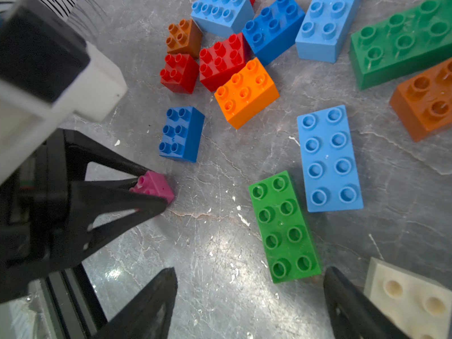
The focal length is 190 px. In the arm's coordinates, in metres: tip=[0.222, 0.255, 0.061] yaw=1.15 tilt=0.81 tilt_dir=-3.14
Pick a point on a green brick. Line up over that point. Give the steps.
Green brick: at (284, 228)
Going straight down, the gripper lands at: (269, 265)
Gap right in the image ≈ 0.010 m
Gap up in the image ≈ 0.022 m
Image right, in the arm's axes = (cos(yaw), sin(yaw)) = (cos(1.15), sin(1.15)) = (0.408, 0.913)
Image up, in the arm's axes = (-sin(yaw), cos(yaw)) = (-0.913, 0.408)
Move = gap right × image right + gap up × image up = 0.010 × (0.408, 0.913) + 0.022 × (-0.913, 0.408) = (-0.016, 0.018) m
New position = tip + move = (0.222, 0.255) + (-0.016, 0.018) = (0.206, 0.273) m
Distance to move = √((-0.016)² + 0.018²) = 0.024 m
Lined up to begin with (within 0.02 m)? 0.024 ≥ 0.02, so no
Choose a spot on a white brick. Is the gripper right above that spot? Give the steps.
White brick: at (408, 295)
Going straight down, the gripper lands at: (269, 265)
Gap right in the image ≈ 0.072 m
Gap up in the image ≈ -0.007 m
Image right, in the arm's axes = (cos(yaw), sin(yaw)) = (cos(1.15), sin(1.15)) = (0.408, 0.913)
Image up, in the arm's axes = (-sin(yaw), cos(yaw)) = (-0.913, 0.408)
Move = gap right × image right + gap up × image up = 0.072 × (0.408, 0.913) + (-0.007) × (-0.913, 0.408) = (0.036, 0.063) m
New position = tip + move = (0.222, 0.255) + (0.036, 0.063) = (0.258, 0.318) m
Distance to move = √(0.036² + 0.063²) = 0.073 m
Lined up (within 0.02 m)? 0.073 ≥ 0.02, so no
